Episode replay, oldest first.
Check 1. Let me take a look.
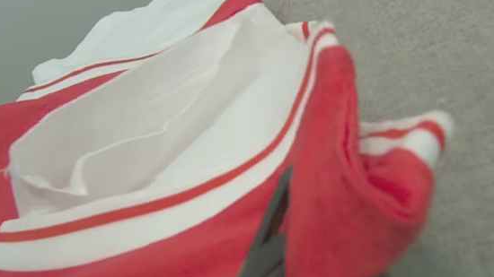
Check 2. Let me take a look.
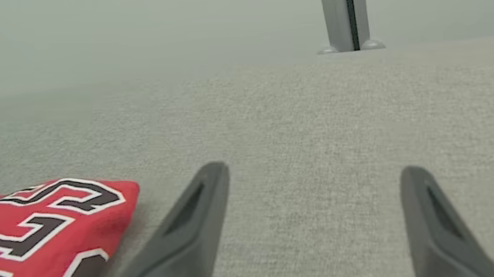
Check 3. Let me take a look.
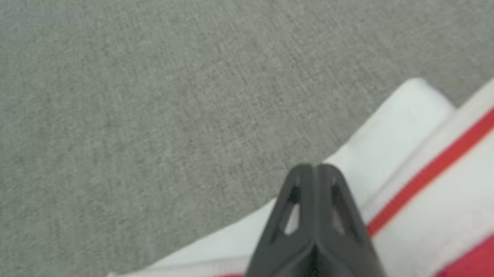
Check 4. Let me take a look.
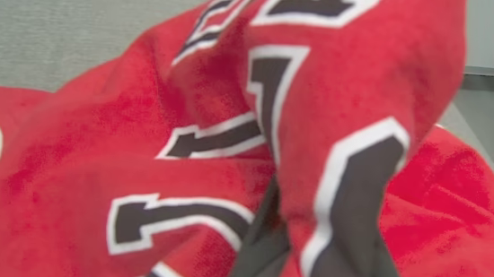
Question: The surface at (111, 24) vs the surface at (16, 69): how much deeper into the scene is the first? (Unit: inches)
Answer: 1.5 in

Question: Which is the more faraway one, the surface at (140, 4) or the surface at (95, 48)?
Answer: the surface at (140, 4)

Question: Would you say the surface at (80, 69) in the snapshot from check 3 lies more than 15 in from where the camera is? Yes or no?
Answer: no

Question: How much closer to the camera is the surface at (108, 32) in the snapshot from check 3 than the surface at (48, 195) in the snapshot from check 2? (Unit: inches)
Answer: 1.6 in

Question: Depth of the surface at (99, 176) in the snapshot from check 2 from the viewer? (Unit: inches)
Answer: 12.1 in

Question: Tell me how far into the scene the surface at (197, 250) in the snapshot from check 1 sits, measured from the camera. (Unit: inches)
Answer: 5.4 in

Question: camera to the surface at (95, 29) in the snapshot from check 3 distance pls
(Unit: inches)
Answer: 7.8 in

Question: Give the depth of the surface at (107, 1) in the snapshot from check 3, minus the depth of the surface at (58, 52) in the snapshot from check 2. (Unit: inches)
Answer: -25.7 in

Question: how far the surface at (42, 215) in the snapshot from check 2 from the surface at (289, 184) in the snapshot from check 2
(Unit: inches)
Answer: 4.7 in

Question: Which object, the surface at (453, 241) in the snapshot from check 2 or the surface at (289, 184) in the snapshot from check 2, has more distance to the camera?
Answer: the surface at (289, 184) in the snapshot from check 2

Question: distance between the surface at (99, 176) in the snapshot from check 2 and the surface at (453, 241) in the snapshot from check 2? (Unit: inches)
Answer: 10.5 in

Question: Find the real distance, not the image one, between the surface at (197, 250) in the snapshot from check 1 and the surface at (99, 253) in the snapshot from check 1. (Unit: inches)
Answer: 1.7 in

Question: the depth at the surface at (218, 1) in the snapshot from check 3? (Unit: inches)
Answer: 7.4 in

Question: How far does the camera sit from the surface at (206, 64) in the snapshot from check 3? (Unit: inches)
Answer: 6.6 in

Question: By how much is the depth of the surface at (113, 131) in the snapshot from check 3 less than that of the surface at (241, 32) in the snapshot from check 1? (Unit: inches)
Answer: 1.5 in

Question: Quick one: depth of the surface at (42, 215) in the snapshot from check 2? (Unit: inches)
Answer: 8.7 in

